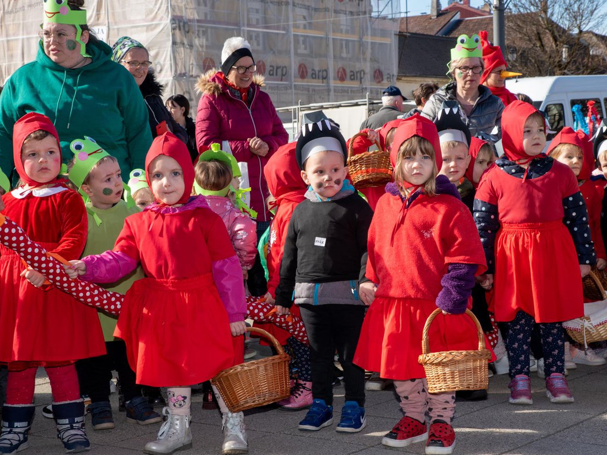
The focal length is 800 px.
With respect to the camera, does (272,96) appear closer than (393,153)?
No

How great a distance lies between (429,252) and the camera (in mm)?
4167

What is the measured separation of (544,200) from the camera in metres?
4.98

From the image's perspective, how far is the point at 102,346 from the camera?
4.39 meters

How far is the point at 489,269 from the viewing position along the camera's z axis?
16.8ft

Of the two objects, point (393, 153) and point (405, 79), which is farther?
point (405, 79)

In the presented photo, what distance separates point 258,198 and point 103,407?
2425 millimetres

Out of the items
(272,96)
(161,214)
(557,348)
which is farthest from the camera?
(272,96)

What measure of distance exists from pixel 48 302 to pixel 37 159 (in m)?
0.79

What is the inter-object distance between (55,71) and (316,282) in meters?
2.20

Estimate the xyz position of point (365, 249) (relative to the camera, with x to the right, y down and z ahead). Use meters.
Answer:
(0.35, 0.12, 4.50)

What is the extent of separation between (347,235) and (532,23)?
2876cm

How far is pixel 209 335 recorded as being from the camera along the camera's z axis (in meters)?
4.13

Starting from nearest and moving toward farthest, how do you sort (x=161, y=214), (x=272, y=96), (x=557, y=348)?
(x=161, y=214) < (x=557, y=348) < (x=272, y=96)

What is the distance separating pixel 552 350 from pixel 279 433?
1.85 metres

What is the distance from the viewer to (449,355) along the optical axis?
3860 mm

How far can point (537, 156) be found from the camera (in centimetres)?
508

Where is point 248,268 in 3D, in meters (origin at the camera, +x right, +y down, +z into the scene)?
(-0.36, 0.27, 5.21)

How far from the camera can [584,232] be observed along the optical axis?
507 cm

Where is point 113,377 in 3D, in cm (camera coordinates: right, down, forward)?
(-144, 114, 608)

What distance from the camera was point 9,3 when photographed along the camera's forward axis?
64.2ft

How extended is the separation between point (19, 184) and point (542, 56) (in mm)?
29083

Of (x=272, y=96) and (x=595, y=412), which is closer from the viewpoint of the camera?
(x=595, y=412)
